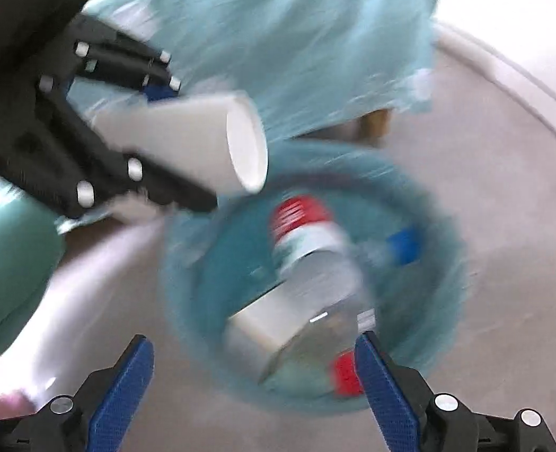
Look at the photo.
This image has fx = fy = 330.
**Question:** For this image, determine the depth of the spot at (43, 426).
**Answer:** Around 5.3 centimeters

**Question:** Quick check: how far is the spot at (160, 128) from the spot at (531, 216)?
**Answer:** Around 72.4 centimeters

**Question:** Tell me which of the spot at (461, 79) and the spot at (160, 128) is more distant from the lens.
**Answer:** The spot at (461, 79)

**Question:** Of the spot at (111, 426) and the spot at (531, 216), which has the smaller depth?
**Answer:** The spot at (111, 426)

